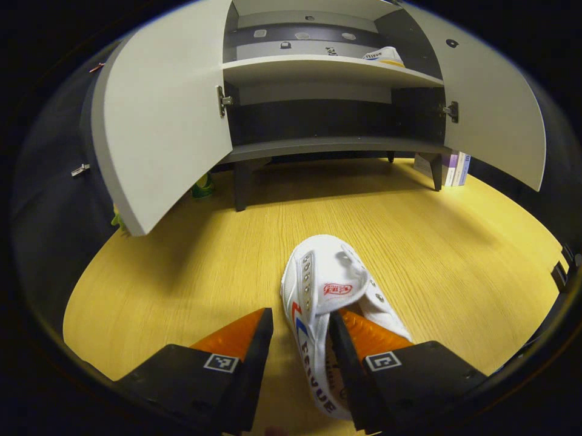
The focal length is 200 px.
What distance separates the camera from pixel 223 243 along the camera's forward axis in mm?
303

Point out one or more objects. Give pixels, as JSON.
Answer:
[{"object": "shoe", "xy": [329, 290]}]

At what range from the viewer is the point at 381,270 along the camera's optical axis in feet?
0.73

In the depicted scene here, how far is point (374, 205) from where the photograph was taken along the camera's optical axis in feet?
1.17

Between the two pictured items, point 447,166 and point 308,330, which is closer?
point 308,330

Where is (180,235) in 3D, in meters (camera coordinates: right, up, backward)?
(-0.212, -0.038, -0.329)

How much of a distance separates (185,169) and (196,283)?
0.564 feet

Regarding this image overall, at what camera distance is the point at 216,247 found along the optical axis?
295mm

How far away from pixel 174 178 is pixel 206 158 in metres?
0.08

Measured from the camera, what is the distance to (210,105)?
0.21 meters

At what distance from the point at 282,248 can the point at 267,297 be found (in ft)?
0.30

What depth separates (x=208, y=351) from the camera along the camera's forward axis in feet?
0.25

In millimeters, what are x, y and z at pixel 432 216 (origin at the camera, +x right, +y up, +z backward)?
(277, 4, -307)

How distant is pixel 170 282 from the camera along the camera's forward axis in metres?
0.23

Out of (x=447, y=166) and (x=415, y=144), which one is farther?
(x=447, y=166)

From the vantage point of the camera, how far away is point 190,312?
0.19 meters

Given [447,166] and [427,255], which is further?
[447,166]

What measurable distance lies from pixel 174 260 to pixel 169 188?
0.20 m
